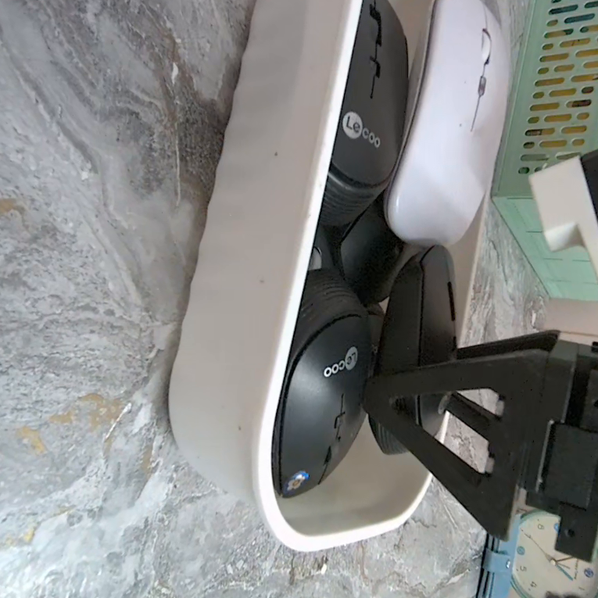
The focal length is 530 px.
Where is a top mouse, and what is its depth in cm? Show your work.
Position in the image: (374, 105)
Edge pixels: (353, 219), (392, 7)
Span in pixels = √((392 − 353)² + (219 − 7)²) = 216 px
Actual span ≈ 8.6 cm
Depth = focal length × actual span / span in pixels = 530 × 8.6 / 216 = 21.1 cm
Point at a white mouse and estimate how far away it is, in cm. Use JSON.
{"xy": [457, 108], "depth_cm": 24.6}
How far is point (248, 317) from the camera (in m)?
0.183
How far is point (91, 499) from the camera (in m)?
0.192
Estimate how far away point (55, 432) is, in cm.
17.8
